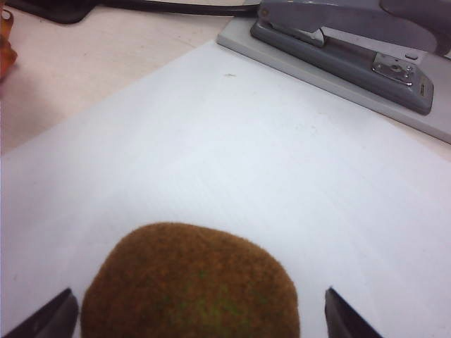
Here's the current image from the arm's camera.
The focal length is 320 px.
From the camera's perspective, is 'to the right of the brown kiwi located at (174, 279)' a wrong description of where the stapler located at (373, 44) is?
no
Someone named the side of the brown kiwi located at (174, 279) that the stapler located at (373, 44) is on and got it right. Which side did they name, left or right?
right
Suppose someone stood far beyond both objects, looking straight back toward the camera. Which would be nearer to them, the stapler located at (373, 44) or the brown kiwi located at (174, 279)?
the stapler
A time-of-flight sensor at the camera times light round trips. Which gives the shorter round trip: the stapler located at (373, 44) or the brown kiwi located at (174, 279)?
the brown kiwi
